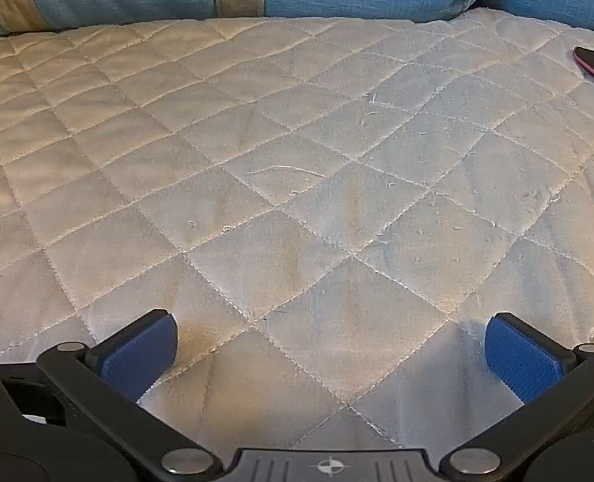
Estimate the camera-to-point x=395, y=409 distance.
0.134 metres, roughly.
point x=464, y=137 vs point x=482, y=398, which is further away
Probably point x=464, y=137.
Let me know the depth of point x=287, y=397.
0.140 metres or so.
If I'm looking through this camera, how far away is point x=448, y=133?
0.227 metres from the camera.
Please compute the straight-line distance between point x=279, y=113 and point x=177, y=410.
That's roughly 0.172 metres.
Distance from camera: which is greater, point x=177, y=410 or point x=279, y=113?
Farther: point x=279, y=113
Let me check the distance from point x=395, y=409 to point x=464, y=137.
Roughly 0.142 metres.
